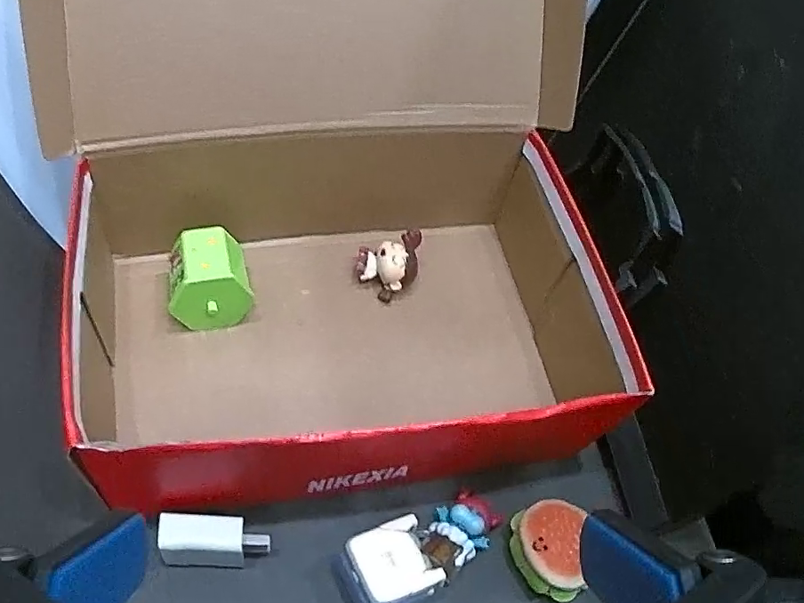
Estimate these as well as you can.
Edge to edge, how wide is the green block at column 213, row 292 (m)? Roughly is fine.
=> 0.05 metres.
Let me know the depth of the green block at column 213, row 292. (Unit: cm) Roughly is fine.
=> 43 centimetres.
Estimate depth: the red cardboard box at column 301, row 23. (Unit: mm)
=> 378 millimetres.
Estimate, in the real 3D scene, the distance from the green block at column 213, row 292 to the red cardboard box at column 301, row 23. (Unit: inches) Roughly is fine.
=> 7 inches.
